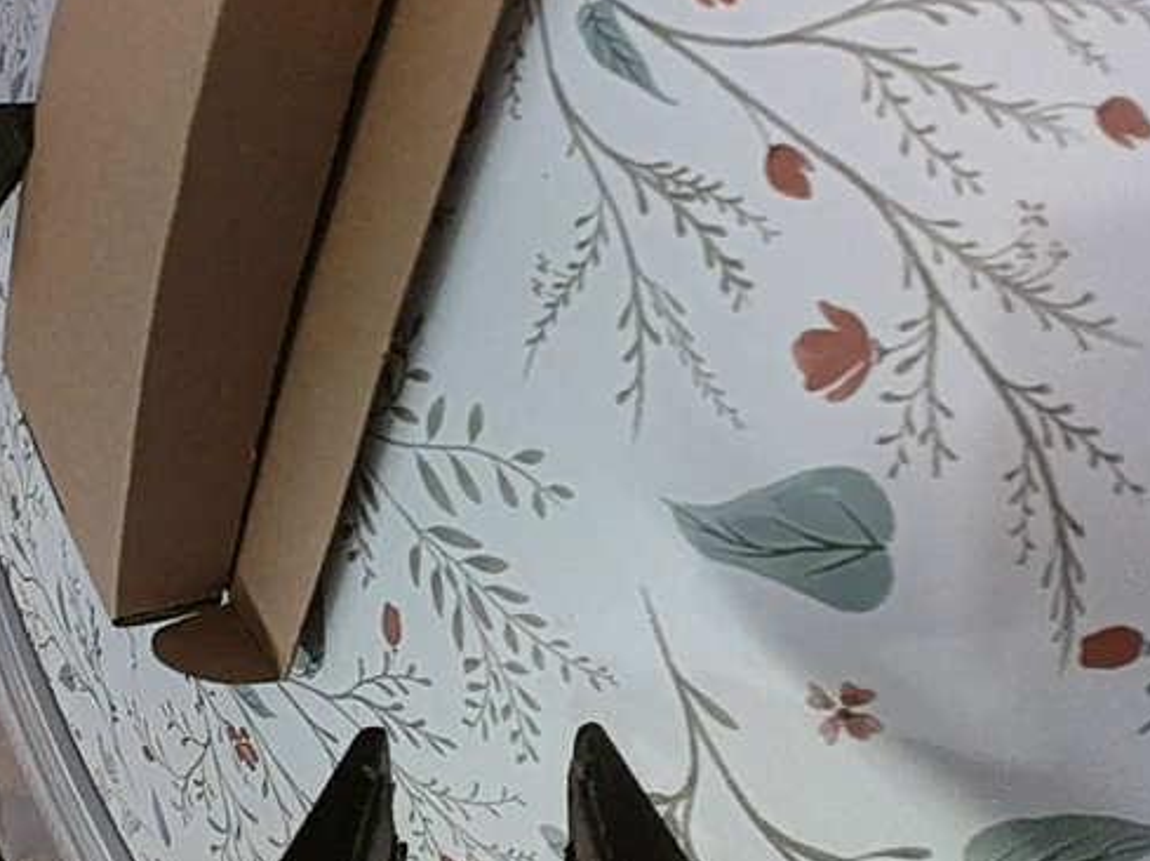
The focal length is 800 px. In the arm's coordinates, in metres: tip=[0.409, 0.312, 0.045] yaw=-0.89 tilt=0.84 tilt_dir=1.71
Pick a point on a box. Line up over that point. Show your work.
Box: at (191, 372)
Spot straight below the gripper: (630, 668)
Offset right in the picture ≈ -0.082 m
Offset up in the picture ≈ 0.046 m
Picture right, in the arm's axes = (cos(yaw), sin(yaw)) = (cos(-0.89), sin(-0.89)) = (0.629, -0.777)
Picture up, in the arm's axes = (-sin(yaw), cos(yaw)) = (0.777, 0.629)
Move = offset right × picture right + offset up × picture up = -0.082 × (0.629, -0.777) + 0.046 × (0.777, 0.629) = (-0.016, 0.093) m
New position = tip + move = (0.409, 0.312) + (-0.016, 0.093) = (0.393, 0.405) m
Distance to move = √((-0.016)² + 0.093²) = 0.094 m
Already lined up (within 0.02 m)? 0.094 ≥ 0.02, so no
